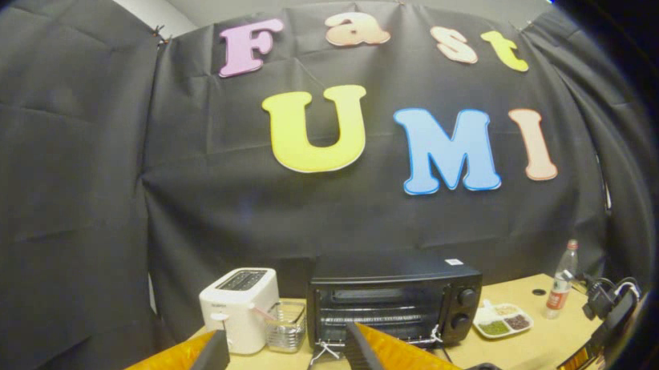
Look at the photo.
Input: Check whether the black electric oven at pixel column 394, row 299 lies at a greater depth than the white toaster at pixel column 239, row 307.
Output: yes
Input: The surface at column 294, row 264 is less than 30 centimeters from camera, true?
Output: no
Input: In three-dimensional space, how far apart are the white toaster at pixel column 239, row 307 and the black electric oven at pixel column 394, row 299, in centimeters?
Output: around 40.8 centimeters
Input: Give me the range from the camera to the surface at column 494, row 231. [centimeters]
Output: around 77.4 centimeters
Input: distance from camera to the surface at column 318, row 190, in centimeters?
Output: around 83.3 centimeters
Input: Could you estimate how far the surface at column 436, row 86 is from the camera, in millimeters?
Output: around 861 millimeters
